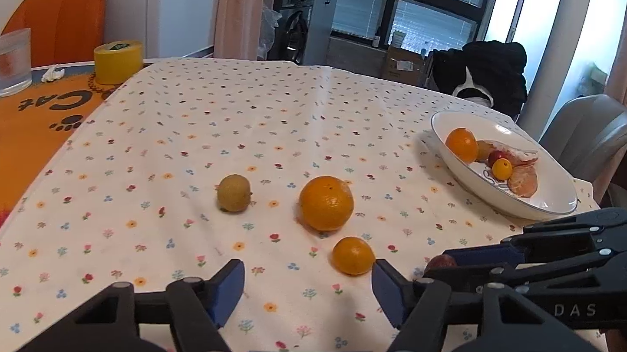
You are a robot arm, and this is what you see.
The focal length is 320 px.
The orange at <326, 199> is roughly 3.7 cm across.
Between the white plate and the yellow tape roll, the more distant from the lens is the yellow tape roll.
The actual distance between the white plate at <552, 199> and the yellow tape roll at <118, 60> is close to 60.6 cm.
